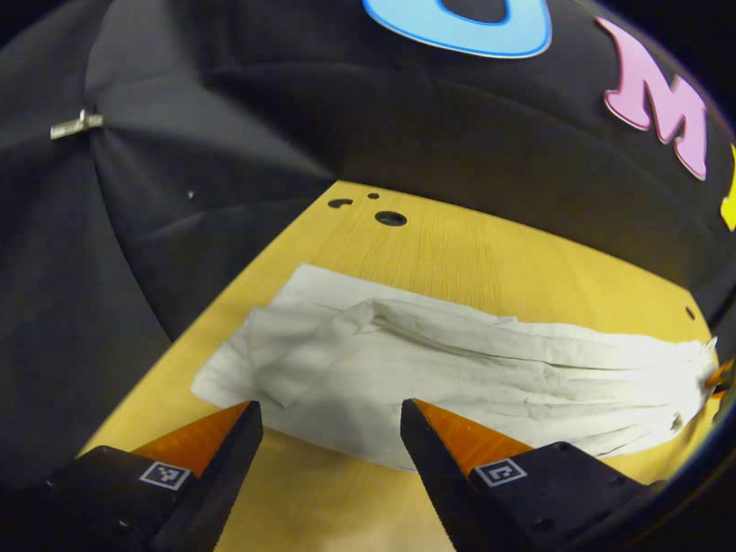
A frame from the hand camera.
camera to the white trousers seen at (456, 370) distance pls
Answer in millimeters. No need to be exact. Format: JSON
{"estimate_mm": 224}
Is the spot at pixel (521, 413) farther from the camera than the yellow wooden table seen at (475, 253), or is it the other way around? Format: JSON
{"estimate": "yellow wooden table seen at (475, 253)"}
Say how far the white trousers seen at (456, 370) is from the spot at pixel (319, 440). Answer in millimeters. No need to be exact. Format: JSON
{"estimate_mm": 126}
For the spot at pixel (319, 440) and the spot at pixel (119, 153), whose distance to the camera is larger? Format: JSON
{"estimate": "spot at pixel (119, 153)"}
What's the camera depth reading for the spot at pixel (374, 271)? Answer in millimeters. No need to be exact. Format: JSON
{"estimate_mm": 351}
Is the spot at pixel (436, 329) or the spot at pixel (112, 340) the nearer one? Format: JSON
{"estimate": "spot at pixel (436, 329)"}
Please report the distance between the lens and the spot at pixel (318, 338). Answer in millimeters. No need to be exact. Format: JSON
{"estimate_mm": 232}
